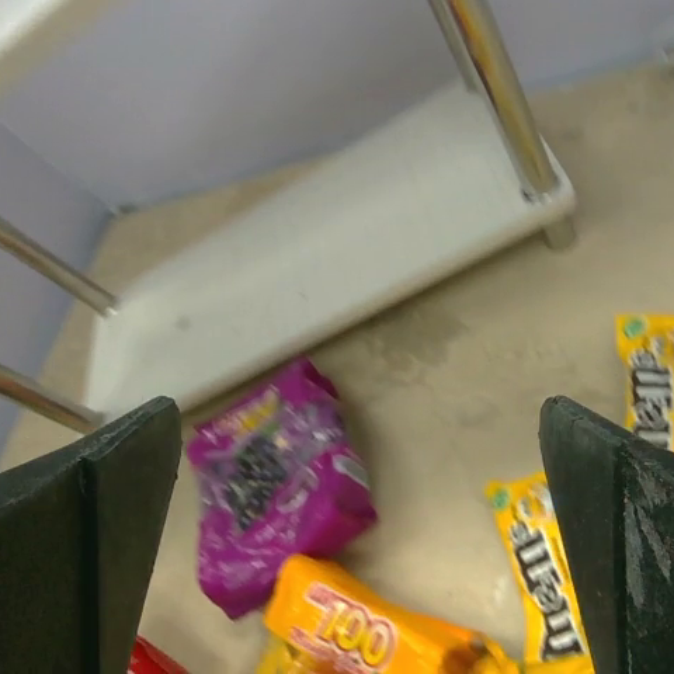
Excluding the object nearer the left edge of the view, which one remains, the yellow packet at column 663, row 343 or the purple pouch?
the yellow packet
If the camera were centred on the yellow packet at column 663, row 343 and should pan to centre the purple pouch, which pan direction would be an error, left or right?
right
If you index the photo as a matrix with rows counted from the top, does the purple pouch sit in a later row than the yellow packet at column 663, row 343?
yes
